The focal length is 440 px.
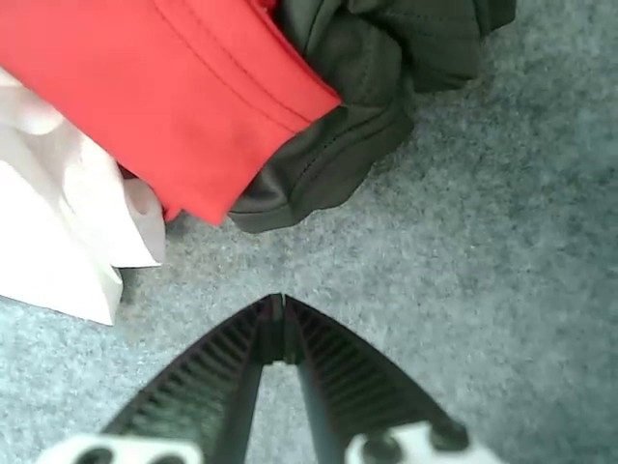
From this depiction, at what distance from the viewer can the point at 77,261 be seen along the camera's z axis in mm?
156

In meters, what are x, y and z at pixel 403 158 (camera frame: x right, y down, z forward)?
(0.040, -0.027, 0.168)

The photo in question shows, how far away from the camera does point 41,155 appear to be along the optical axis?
0.439 feet

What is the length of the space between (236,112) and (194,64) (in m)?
0.02

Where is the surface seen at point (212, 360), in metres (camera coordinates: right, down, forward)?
(-0.020, 0.030, 0.100)

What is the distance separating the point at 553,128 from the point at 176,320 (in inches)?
6.55

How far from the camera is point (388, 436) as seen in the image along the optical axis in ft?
0.25

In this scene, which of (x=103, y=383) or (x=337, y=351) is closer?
(x=337, y=351)

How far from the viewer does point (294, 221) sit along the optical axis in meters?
0.16

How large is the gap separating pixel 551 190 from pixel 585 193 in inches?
0.48

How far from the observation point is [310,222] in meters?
0.18

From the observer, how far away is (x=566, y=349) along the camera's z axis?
6.92 inches

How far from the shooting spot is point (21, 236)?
0.486ft

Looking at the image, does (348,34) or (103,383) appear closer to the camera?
(348,34)

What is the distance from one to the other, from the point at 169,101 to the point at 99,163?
0.05m

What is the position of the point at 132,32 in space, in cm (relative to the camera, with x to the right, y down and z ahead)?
(-3.8, -4.5, 10.1)

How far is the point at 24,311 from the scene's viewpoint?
19.0cm

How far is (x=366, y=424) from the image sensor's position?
8.2 cm

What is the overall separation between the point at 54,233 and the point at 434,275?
0.458ft

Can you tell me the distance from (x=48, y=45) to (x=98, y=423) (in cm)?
16.3
